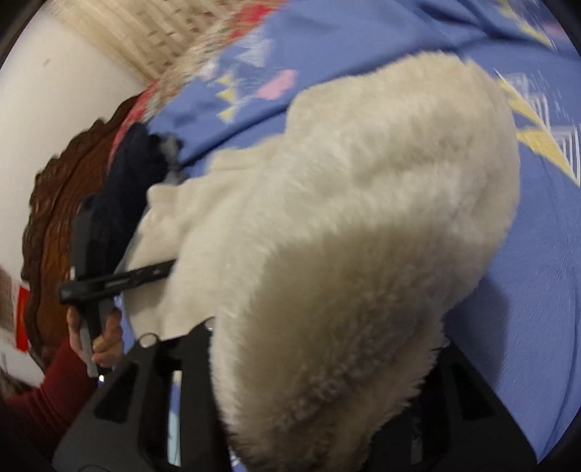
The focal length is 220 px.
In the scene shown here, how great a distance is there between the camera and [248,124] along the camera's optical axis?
341 mm

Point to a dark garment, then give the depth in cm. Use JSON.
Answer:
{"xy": [124, 182], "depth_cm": 38.8}

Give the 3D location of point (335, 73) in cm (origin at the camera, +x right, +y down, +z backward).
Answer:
(5.5, -21.0, -24.1)

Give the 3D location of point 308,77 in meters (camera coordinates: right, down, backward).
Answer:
(0.021, -0.217, -0.263)

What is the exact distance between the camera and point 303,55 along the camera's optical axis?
258 millimetres

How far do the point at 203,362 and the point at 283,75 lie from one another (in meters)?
0.361

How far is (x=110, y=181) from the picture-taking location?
16.56 inches

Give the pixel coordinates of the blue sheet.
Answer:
[527, 254]

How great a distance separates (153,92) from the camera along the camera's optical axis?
1.970 ft

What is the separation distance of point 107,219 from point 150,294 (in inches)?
15.89

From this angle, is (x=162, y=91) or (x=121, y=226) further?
(x=162, y=91)

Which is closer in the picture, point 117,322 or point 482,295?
point 482,295

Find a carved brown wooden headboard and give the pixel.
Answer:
(55, 218)

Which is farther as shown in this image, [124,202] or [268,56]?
[124,202]

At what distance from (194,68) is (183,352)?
1.953ft

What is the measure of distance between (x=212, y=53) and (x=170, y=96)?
20.5cm

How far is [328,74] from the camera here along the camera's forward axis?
24.7cm

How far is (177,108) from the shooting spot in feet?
1.504

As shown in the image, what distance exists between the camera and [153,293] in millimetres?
185

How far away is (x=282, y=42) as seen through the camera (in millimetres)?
267
